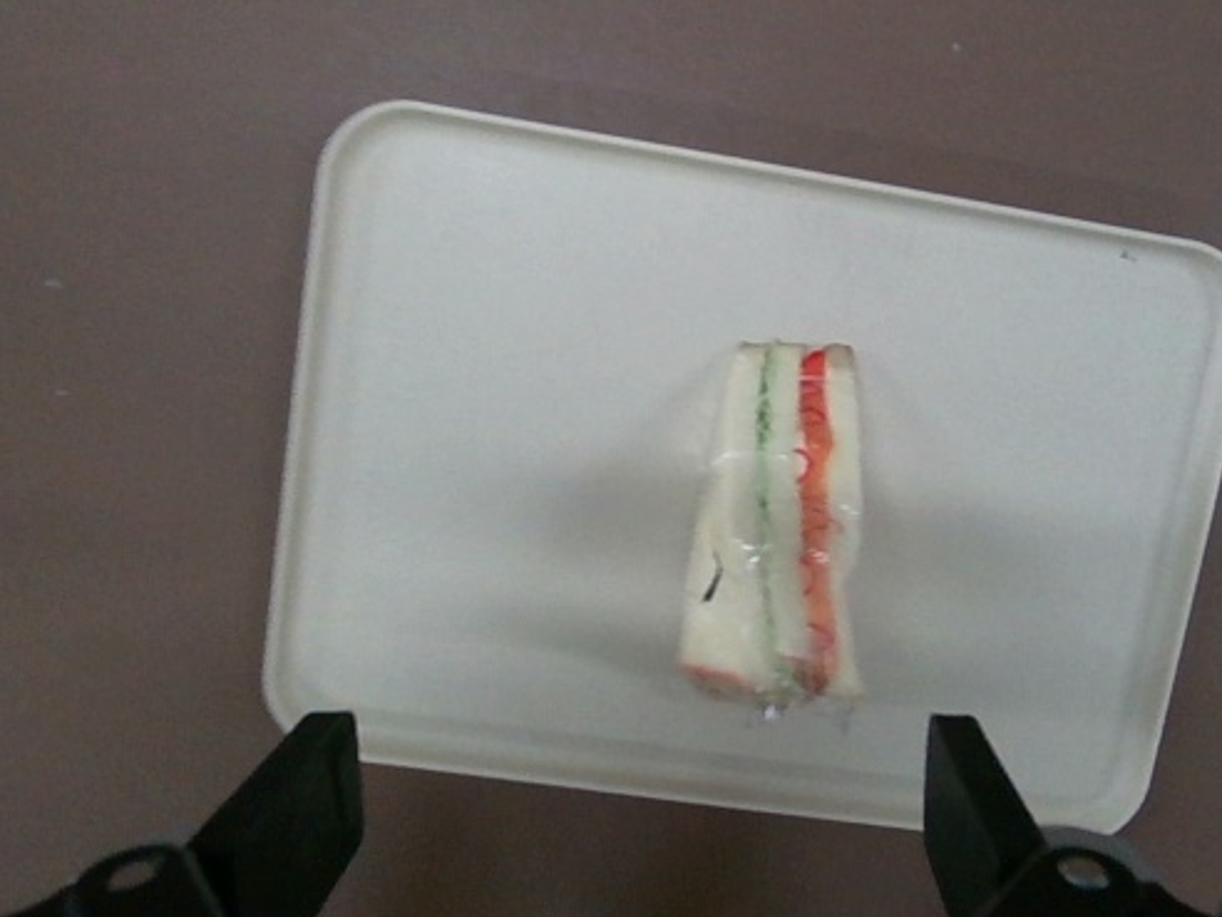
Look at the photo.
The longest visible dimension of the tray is 15.0 in.
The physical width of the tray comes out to 10.5 in.
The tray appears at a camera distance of 15.0 in.
